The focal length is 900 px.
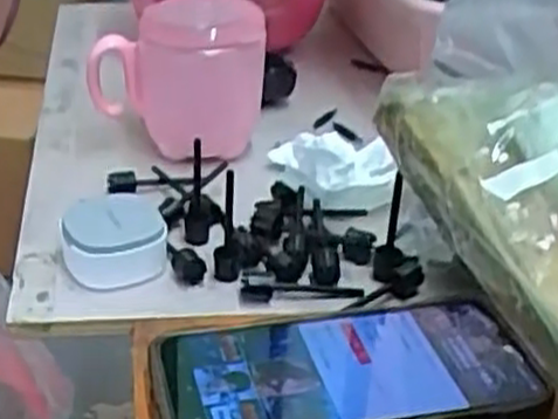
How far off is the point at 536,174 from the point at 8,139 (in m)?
1.272

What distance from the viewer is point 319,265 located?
1.562 ft

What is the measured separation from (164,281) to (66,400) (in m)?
0.628

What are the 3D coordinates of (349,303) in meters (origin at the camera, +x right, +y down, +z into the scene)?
(0.035, 0.048, 0.462)

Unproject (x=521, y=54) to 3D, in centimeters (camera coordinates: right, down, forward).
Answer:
(11.0, -7.1, 42.8)

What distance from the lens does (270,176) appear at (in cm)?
57.0

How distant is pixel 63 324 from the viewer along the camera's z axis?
442 mm

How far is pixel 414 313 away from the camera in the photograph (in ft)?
1.435

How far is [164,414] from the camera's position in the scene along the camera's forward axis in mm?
377

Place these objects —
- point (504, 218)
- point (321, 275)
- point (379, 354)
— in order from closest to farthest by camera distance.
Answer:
1. point (504, 218)
2. point (379, 354)
3. point (321, 275)

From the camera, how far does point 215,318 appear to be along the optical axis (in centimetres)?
43.8

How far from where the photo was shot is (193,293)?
46.8 centimetres

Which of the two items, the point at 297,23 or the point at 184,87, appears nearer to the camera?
the point at 184,87

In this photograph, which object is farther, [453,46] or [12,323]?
[453,46]

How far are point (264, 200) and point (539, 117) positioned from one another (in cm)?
23.8

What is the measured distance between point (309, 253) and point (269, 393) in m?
0.116

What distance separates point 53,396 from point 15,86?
1.854 ft

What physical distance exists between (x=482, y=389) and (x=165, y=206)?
0.210 metres

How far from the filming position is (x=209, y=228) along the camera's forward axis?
505 millimetres

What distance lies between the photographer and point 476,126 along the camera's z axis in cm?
31.5

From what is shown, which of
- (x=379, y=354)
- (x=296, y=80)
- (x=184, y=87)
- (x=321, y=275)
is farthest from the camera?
(x=296, y=80)

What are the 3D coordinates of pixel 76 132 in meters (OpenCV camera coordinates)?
(-0.136, -0.052, 0.596)

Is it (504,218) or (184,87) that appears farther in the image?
(184,87)
